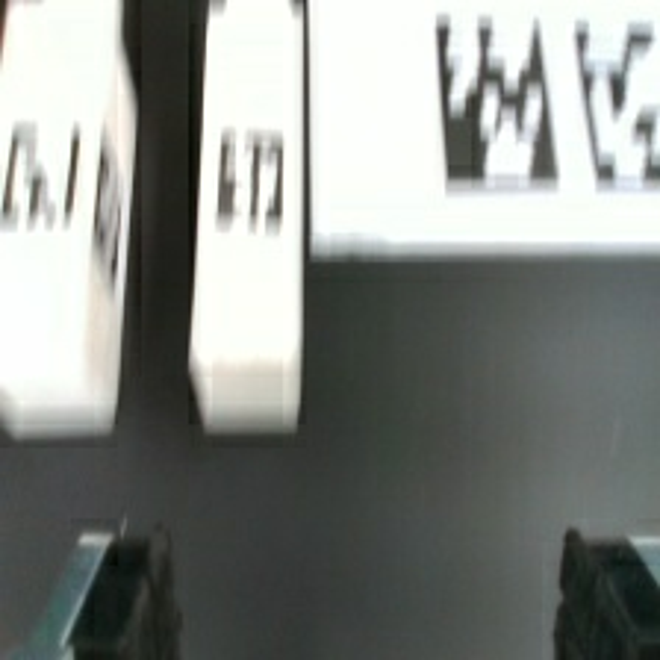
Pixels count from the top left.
How far does the camera sit from the point at (278, 187) (cm)? Round it.
=> Approx. 14 centimeters.
What's the distance to the point at (484, 240) from the camera position (cm)? Round it.
=> Approx. 18 centimeters.
how far between the point at (355, 148) and the point at (402, 349)
Measure in cm. Round it.
=> Approx. 5 centimeters.
The point at (472, 425) closer than 6.9 centimeters to the lens?
=> No.
What's the range from the camera to the point at (313, 596) (cm)? Round it.
=> Approx. 15 centimeters.
Is it more than 30 centimeters from the camera to the point at (402, 349)?
=> No.
Could you estimate how far the point at (355, 148) is from the camera (cm)? Round it.
=> Approx. 18 centimeters.
